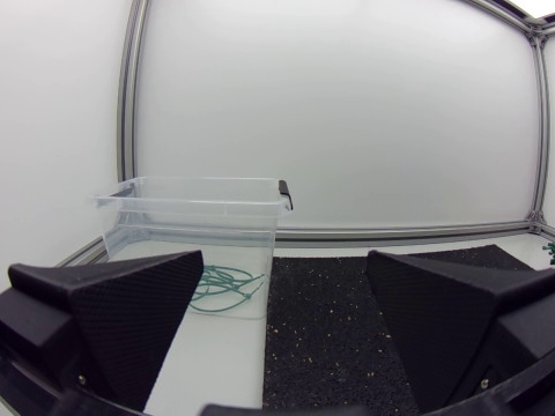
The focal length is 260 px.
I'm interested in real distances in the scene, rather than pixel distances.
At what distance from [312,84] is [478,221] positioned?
2.153 feet

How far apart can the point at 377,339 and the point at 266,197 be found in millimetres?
289

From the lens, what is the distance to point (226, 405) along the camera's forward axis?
203mm

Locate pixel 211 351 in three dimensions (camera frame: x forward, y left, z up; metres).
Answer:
(0.278, 0.081, -0.176)

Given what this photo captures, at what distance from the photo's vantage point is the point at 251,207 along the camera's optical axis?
286 mm

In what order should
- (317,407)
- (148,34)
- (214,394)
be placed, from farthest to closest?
(148,34) > (214,394) > (317,407)

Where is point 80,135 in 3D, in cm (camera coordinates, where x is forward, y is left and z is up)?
(40.4, 40.0, 13.6)

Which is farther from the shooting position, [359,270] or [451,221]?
[451,221]

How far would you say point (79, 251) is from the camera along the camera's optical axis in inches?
16.39

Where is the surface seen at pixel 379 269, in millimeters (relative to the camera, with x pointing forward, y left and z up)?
(91, -38, -24)

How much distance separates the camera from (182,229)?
307mm

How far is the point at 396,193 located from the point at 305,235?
26.1 cm

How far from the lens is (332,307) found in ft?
1.172

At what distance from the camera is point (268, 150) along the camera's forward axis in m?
0.603

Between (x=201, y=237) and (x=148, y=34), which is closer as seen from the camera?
(x=201, y=237)

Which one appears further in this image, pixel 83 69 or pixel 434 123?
pixel 434 123

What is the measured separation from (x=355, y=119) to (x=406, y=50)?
0.818 feet

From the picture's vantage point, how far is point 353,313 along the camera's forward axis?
1.122ft

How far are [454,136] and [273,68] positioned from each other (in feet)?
1.719

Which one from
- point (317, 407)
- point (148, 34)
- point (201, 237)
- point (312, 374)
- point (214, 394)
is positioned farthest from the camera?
point (148, 34)

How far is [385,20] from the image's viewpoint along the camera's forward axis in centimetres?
50.7

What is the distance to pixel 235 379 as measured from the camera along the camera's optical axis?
0.239 m

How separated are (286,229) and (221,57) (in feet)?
1.458
